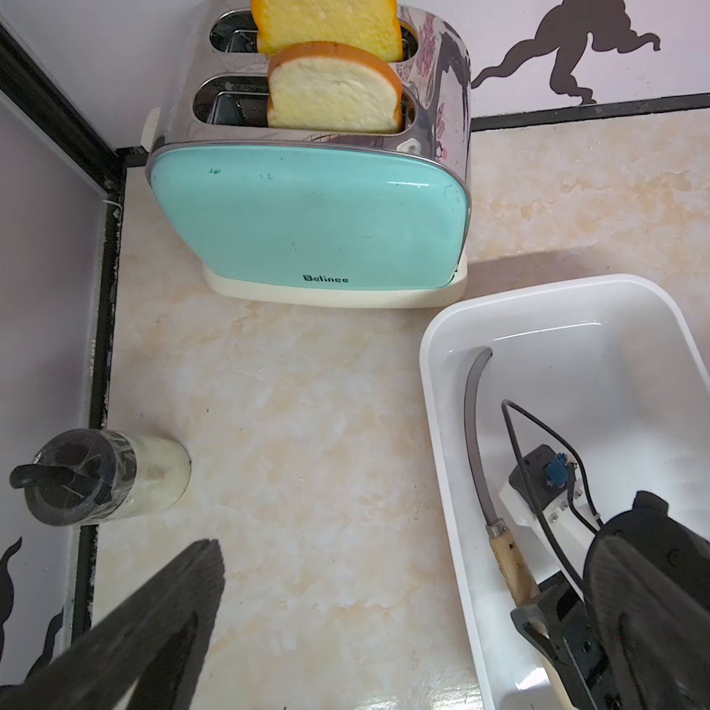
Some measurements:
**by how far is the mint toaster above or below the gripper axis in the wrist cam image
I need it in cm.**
Up: 3.1 cm

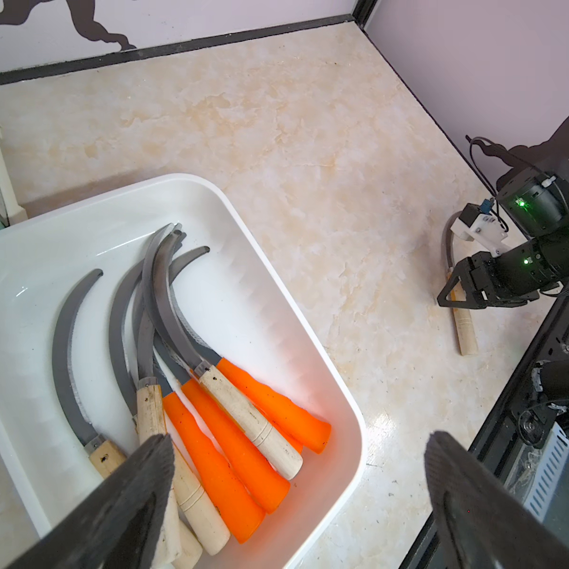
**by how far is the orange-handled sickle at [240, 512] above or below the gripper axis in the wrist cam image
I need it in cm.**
Down: 23.1 cm

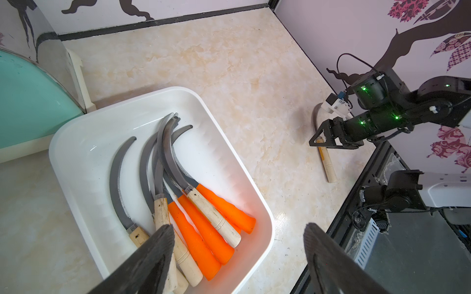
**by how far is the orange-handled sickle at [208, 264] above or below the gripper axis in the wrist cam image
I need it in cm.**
Down: 22.8 cm

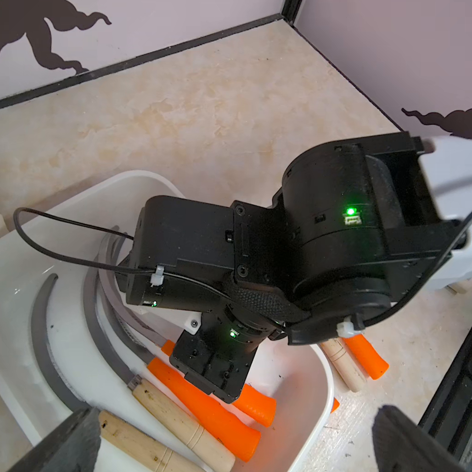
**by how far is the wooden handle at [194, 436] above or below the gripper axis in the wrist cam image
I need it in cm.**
Down: 22.0 cm

